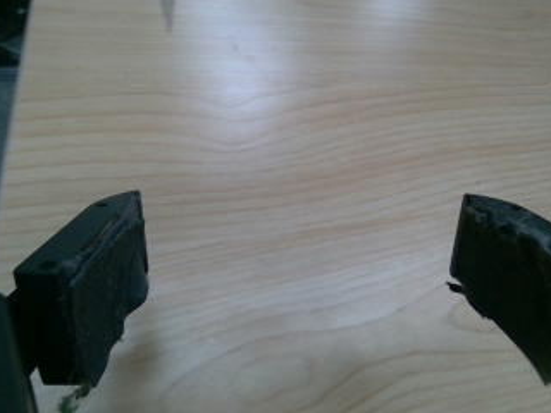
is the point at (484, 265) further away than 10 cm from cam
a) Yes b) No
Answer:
b) No
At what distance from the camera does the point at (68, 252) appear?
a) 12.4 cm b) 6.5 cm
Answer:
b) 6.5 cm
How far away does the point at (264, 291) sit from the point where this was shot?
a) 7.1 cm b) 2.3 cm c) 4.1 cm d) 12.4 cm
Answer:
d) 12.4 cm
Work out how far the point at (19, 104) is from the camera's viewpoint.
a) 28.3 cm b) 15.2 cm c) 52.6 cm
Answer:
b) 15.2 cm
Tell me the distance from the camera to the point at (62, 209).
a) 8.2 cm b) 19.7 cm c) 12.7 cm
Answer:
c) 12.7 cm
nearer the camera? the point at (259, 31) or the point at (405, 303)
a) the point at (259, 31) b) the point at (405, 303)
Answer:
b) the point at (405, 303)
